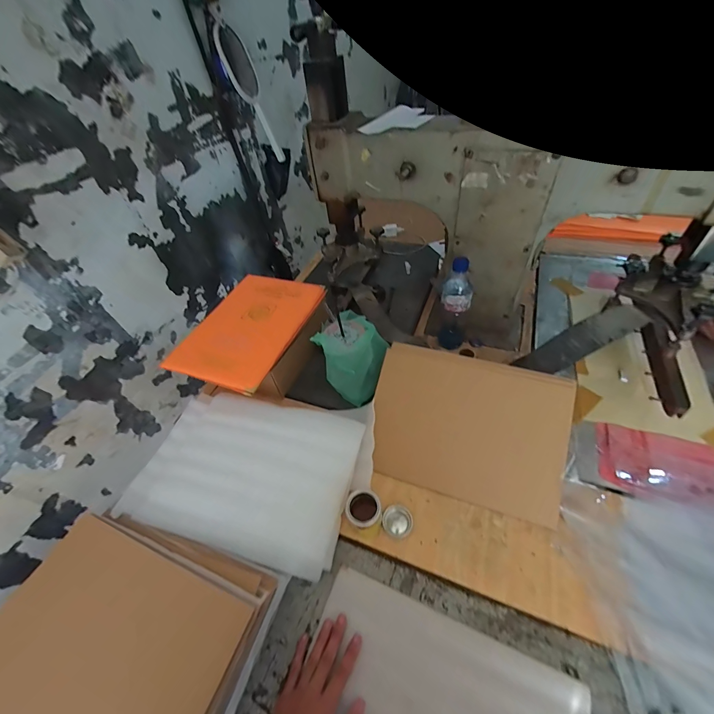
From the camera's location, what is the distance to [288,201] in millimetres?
1544

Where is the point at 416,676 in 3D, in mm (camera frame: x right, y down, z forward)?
(80, 427, 431)

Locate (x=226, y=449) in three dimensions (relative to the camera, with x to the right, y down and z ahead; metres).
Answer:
(-0.256, 0.182, 0.633)

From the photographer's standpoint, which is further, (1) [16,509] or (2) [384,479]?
(1) [16,509]

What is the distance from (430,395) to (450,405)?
4.1cm

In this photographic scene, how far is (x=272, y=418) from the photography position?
2.188 ft

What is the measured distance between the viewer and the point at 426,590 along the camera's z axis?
487 mm

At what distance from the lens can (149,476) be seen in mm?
578

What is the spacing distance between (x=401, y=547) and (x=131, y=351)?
1.014 metres

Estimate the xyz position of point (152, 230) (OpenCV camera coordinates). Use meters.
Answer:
(-0.641, -0.395, 1.013)

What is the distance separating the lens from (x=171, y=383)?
3.942 ft

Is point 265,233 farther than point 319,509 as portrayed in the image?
Yes

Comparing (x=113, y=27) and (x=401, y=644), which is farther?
(x=113, y=27)

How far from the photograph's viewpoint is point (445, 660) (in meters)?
0.436

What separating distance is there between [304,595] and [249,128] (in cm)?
148.6

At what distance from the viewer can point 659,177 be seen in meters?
0.481

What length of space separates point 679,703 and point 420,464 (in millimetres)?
396

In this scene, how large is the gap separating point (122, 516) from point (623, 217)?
4.948ft

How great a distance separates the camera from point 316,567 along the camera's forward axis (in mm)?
497

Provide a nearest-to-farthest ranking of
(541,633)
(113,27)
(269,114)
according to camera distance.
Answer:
(541,633)
(113,27)
(269,114)

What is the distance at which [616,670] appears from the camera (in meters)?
0.404

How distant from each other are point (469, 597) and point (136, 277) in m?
1.163

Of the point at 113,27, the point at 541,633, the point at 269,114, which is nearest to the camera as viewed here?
the point at 541,633
